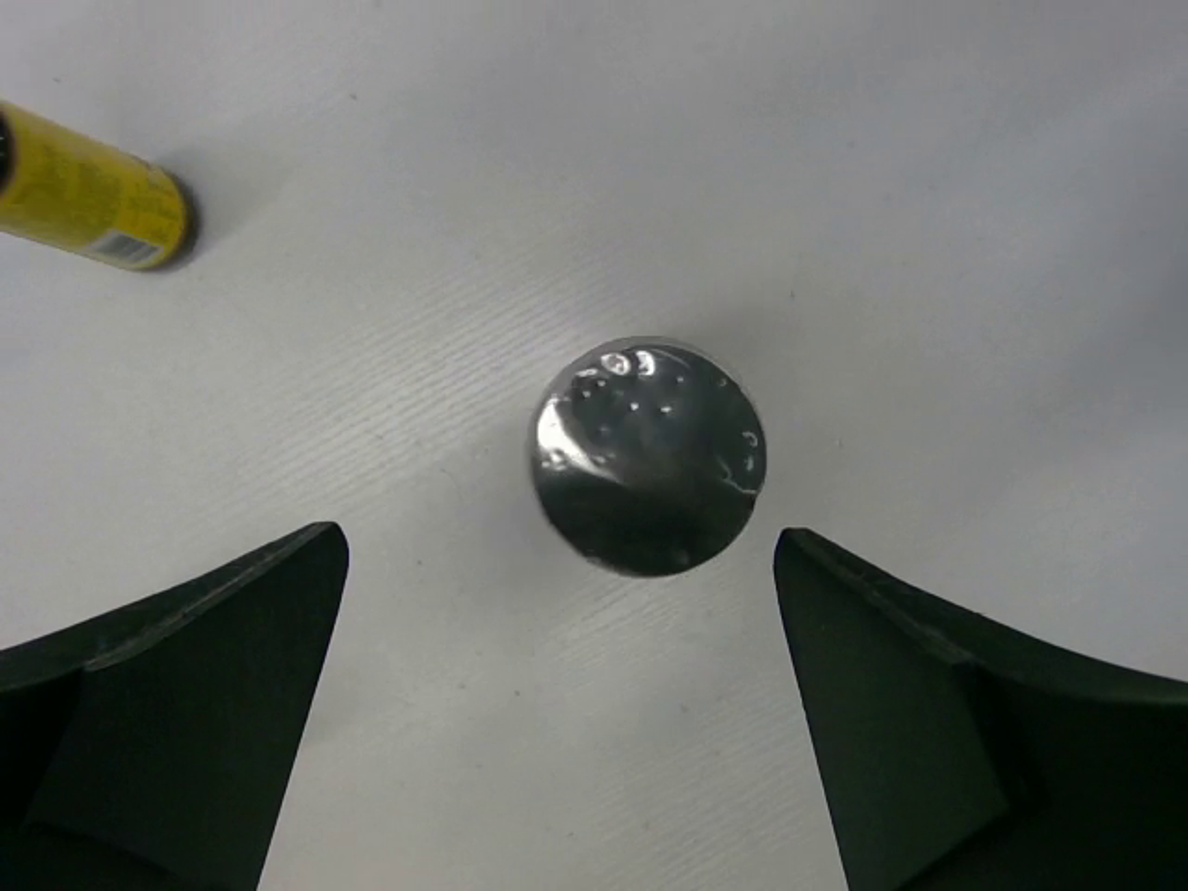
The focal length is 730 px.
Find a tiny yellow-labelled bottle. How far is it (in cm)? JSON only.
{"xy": [77, 193], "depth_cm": 22.9}
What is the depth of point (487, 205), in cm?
30.4
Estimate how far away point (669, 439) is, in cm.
16.3
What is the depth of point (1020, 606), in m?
0.330
